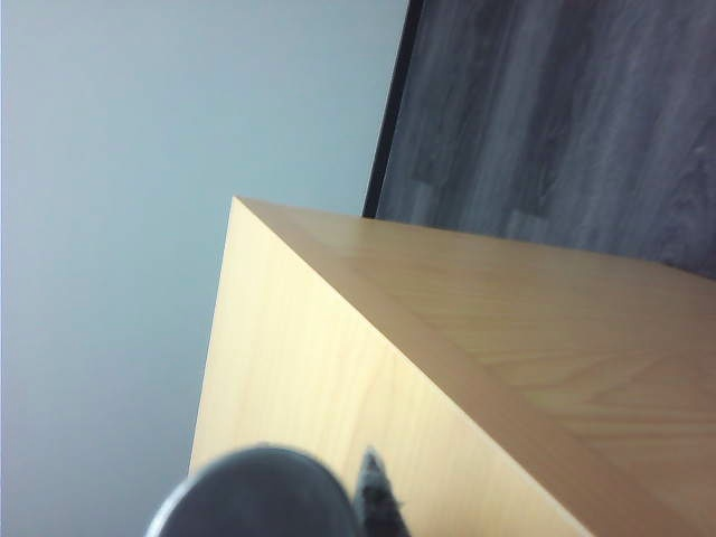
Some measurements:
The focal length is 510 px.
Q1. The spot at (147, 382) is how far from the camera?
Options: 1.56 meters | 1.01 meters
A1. 1.56 meters

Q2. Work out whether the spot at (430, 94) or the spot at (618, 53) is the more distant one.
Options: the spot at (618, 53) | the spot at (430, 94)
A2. the spot at (430, 94)

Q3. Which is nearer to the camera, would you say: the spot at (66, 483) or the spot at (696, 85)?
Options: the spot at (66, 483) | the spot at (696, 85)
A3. the spot at (696, 85)

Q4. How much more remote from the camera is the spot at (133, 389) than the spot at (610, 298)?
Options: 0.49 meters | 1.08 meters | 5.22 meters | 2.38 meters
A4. 1.08 meters

